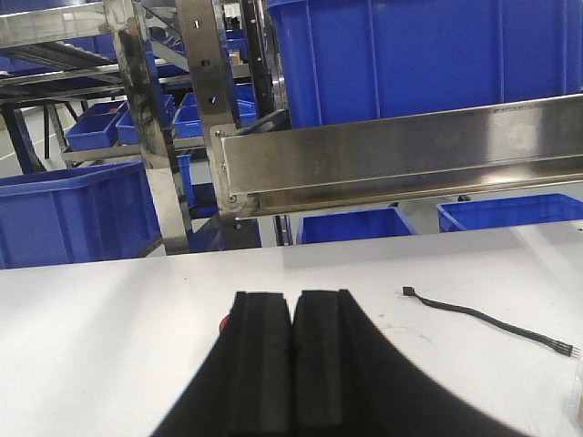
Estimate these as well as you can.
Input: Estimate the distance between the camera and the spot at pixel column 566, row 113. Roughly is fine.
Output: 50 centimetres
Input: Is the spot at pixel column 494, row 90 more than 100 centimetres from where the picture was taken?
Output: No
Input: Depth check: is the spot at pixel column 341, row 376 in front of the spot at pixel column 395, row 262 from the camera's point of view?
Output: Yes
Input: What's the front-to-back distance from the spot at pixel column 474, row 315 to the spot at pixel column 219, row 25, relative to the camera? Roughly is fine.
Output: 18 centimetres
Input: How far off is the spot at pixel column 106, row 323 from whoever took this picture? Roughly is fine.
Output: 51 centimetres
